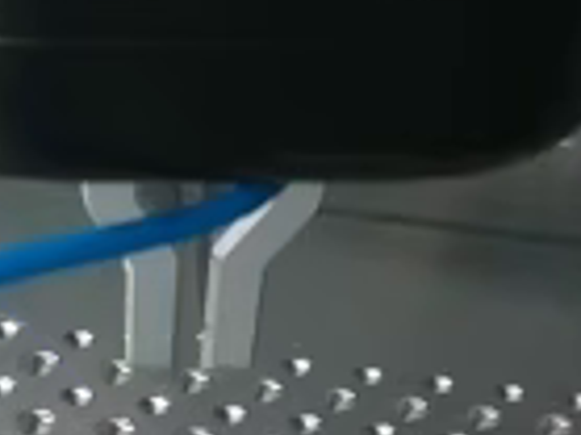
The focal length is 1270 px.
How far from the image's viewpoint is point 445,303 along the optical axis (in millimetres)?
381

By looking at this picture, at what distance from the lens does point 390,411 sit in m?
0.341

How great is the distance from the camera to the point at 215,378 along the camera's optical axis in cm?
33.3

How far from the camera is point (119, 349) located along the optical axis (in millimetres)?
331

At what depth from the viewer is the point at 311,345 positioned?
35.2 cm

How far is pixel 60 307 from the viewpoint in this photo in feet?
1.103

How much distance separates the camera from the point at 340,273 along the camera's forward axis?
1.240 feet

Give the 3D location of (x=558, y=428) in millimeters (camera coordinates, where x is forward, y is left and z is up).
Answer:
(355, -71, -57)

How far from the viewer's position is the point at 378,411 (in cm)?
34.0

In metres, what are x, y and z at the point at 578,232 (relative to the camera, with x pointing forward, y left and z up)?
(0.425, -0.091, -0.005)

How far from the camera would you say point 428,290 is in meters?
0.383
